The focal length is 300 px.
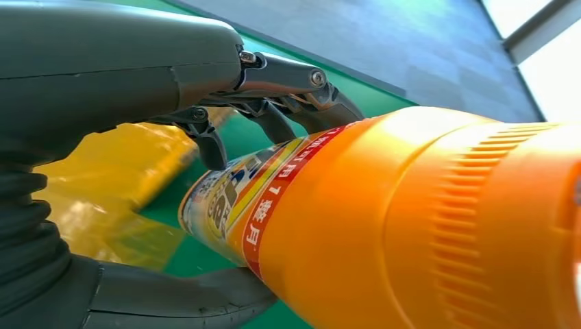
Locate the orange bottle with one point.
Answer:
(384, 219)

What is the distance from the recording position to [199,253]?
12.99 inches
